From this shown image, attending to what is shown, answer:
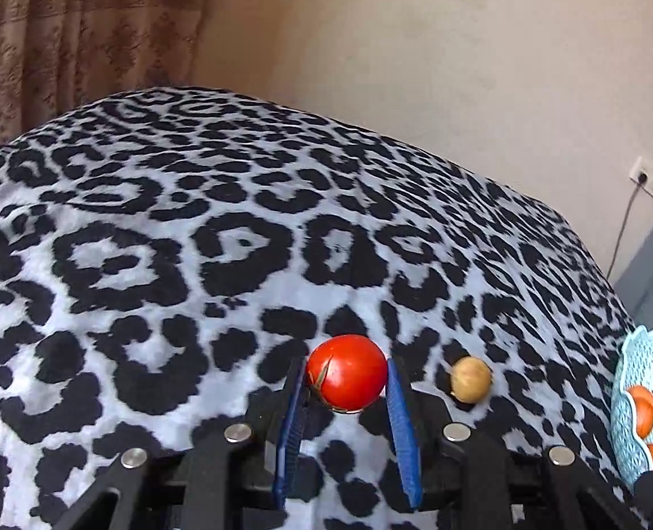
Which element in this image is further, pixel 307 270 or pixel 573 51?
pixel 573 51

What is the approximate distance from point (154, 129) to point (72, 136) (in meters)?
0.092

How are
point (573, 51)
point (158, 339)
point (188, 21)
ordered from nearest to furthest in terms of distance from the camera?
point (158, 339)
point (573, 51)
point (188, 21)

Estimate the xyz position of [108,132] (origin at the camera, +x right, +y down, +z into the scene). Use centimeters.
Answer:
(-22.2, -13.6, 28.7)

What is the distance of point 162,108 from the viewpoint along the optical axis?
361 millimetres

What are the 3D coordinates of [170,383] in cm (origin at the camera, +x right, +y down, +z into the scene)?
(-7.6, 5.6, 15.1)

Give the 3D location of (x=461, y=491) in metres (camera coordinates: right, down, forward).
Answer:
(0.028, 0.047, 0.058)

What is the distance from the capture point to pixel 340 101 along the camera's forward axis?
0.929m

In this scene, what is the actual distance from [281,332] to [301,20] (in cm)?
95.2

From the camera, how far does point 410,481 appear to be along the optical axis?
6.8 centimetres

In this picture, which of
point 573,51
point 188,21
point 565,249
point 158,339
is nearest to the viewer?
point 158,339

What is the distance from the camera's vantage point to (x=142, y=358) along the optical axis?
15.5 cm

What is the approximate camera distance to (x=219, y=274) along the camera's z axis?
8.25 inches

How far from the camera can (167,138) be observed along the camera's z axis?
1.035 feet

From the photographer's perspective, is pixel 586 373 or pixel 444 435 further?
pixel 586 373

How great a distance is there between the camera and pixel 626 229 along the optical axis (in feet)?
3.003

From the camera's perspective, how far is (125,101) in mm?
343

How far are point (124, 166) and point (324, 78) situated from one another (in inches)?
31.50

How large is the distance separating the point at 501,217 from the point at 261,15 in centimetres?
87.9

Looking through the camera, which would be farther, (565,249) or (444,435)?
(565,249)

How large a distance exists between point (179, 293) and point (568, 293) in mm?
378

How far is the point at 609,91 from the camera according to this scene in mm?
699

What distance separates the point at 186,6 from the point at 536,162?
1151 millimetres
